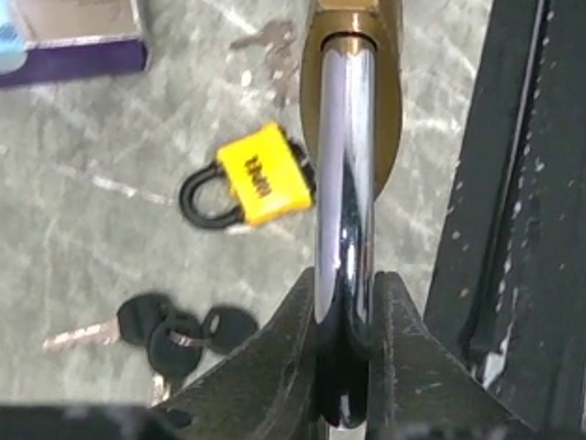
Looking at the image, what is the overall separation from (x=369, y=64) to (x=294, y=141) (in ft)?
0.971

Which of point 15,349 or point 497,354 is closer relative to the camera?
point 15,349

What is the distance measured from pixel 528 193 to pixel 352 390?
1.225 feet

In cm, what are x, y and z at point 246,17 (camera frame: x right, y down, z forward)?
(-2.7, -11.9, 43.6)

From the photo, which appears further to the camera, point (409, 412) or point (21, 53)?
point (21, 53)

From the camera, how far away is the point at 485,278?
1.386 ft

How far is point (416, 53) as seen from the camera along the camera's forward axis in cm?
44.9

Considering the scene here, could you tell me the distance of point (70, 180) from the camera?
393mm

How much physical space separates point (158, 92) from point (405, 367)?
34.4 centimetres

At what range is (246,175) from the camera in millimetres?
382

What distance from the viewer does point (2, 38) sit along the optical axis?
369mm

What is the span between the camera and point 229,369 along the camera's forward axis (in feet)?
0.316

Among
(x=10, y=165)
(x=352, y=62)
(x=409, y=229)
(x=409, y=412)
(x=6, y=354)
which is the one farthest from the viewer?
(x=409, y=229)

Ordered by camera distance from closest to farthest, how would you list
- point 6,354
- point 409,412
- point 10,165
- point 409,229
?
point 409,412, point 6,354, point 10,165, point 409,229

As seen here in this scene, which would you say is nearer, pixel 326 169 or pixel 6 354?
pixel 326 169

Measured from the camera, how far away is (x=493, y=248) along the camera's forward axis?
16.80 inches

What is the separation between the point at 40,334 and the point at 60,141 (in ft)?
0.327

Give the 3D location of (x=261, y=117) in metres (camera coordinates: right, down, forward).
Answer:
(-0.017, -0.058, 0.420)

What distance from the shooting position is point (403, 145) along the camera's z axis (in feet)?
1.411

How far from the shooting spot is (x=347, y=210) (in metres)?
0.106

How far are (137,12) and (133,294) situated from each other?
0.143 meters

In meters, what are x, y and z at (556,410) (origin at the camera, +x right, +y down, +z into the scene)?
(0.148, 0.107, 0.397)

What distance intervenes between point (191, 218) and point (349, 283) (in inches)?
11.27
